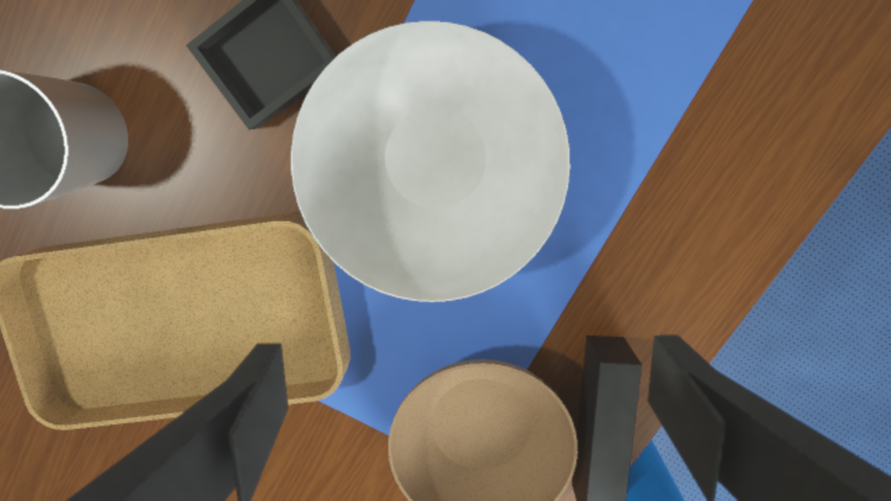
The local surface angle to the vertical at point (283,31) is 90 deg.
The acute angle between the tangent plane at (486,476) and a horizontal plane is 34 deg.
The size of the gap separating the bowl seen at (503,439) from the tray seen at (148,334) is 6 cm.
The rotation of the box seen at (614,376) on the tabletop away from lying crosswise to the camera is 88 deg.
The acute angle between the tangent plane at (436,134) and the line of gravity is 90 deg.
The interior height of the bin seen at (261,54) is 2 cm.
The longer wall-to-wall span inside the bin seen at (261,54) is 8 cm.
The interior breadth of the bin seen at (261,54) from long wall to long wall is 7 cm.
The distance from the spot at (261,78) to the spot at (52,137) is 20 cm.
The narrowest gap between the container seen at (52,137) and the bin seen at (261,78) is 9 cm.
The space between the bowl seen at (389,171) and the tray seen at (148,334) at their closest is 3 cm.
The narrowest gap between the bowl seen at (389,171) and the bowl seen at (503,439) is 8 cm.
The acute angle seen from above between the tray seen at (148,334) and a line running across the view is 8 deg.
